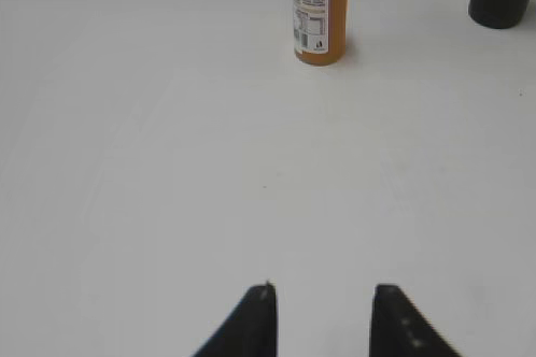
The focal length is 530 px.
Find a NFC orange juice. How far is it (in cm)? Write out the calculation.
Pixel: (319, 1)
Opposite edges: (293, 4), (348, 4)
Apparent size = 348 - 293 = 55 px
Actual size ≈ 5.1 cm
Distance from the camera = focal length * actual size / apparent size = 530 * 5.1 / 55 = 49.1 cm
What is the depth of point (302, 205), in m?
0.41
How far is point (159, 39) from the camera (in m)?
0.55
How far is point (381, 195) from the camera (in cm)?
42.1
